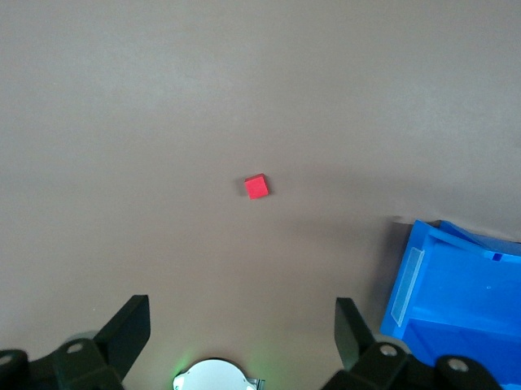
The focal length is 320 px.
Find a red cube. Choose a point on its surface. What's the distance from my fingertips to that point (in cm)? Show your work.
Where the fingertips would meet: pixel (243, 317), depth ≈ 16.4 cm
Red cube: pixel (256, 184), depth ≈ 58.0 cm
Ahead = object depth − fingertip depth = 58.0 − 16.4 = 41.6 cm
Right of the fingertips ≈ -0.2 cm
Down from the fingertips ≈ -8.7 cm
Distance = √(ahead² + right² + down²) = √(41.6² + (-0.2)² + (-8.7)²) = 42.5 cm
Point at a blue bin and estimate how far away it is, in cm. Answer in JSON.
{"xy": [454, 305], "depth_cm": 63.6}
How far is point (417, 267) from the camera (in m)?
0.554
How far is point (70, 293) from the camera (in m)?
0.667
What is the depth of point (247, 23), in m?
0.528
